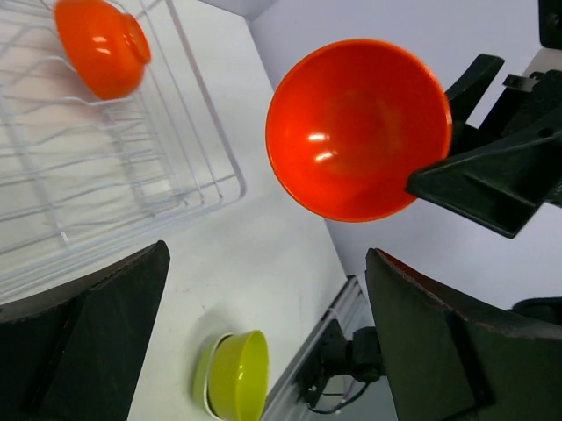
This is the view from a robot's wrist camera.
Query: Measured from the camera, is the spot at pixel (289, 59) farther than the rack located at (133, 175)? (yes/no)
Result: Yes
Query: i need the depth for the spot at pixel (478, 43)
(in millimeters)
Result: Approximately 652 mm.
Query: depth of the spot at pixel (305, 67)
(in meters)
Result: Close to 0.206 m.
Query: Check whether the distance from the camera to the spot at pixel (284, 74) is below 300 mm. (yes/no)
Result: No
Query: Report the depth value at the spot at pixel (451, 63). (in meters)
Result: Close to 0.682 m.
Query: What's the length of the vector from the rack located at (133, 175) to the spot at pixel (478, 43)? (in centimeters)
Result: Around 66.8 cm, point to point.
